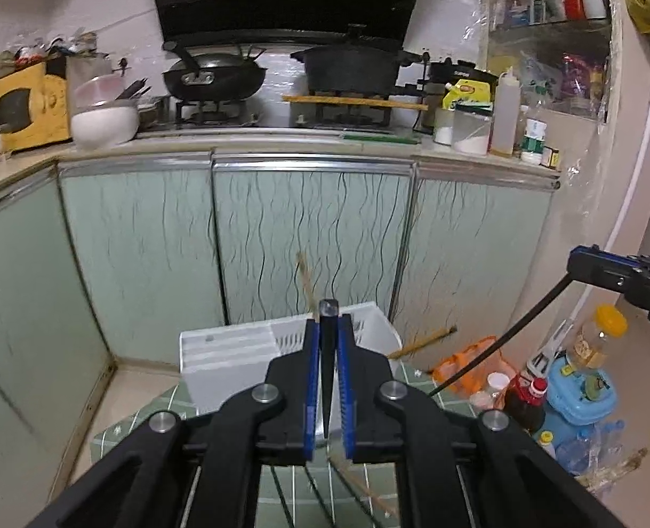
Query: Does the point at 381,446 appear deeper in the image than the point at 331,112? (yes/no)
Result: no
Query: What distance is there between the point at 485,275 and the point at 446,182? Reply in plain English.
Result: Measured point to point, the point at 485,275 and the point at 446,182 are 310 millimetres apart.
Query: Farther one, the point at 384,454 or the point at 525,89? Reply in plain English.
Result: Checking the point at 384,454 against the point at 525,89, the farther from the camera turns out to be the point at 525,89.
